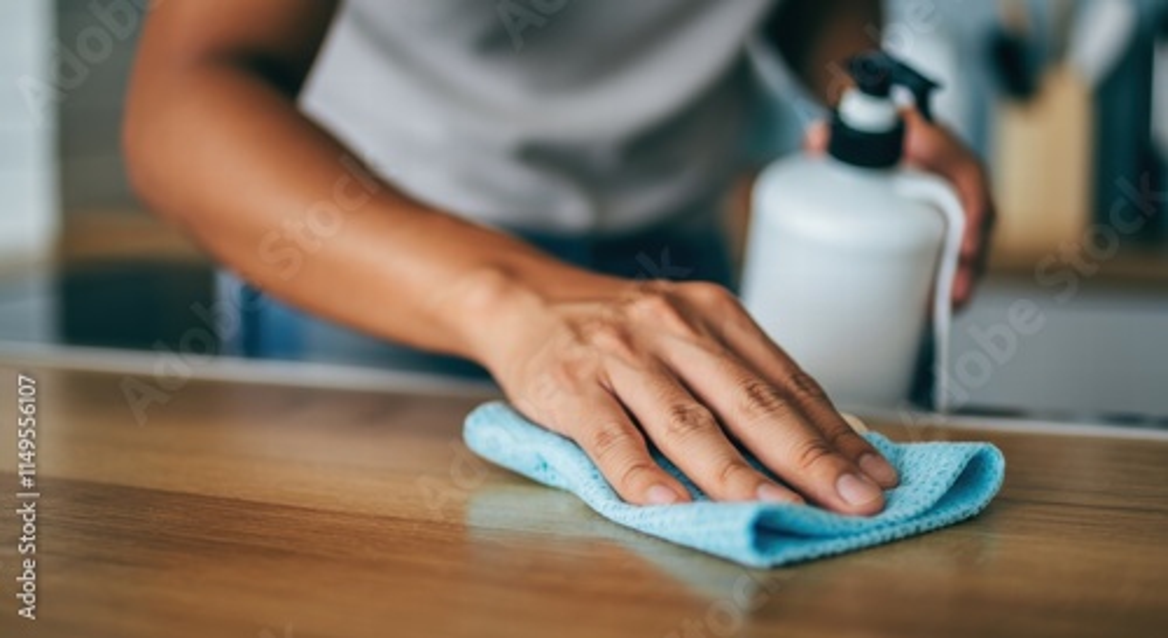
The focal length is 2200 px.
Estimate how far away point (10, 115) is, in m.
2.302
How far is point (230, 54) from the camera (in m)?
1.160
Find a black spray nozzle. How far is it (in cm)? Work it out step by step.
Location: (891, 73)
Edge pixels: (849, 61), (930, 96)
Size in the image = sqrt((930 - 849)**2 + (96 - 61)**2) = 88 px
Actual size ~ 4.2 cm
Distance = focal length * actual size / size in the image = 2200 * 4.2 / 88 = 105.0 cm
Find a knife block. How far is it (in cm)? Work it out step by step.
Location: (1043, 169)
Edge pixels: (1029, 262), (1061, 66)
Size in the image = sqrt((1061 - 1029)**2 + (262 - 66)**2) = 199 px
Actual size ~ 19.3 cm
Distance = focal length * actual size / size in the image = 2200 * 19.3 / 199 = 213.4 cm
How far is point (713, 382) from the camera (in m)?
0.939
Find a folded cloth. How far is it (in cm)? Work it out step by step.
Location: (753, 524)
Edge pixels: (468, 445), (977, 510)
Size in the image = sqrt((977 - 468)**2 + (510 - 445)**2) = 513 px
Actual size ~ 20.8 cm
Distance = focal length * actual size / size in the image = 2200 * 20.8 / 513 = 89.2 cm
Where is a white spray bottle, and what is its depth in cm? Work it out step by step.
Location: (856, 248)
Edge pixels: (851, 403), (865, 57)
Size in the image = sqrt((865 - 851)**2 + (403 - 57)**2) = 346 px
Actual size ~ 16.7 cm
Distance = focal length * actual size / size in the image = 2200 * 16.7 / 346 = 106.2 cm
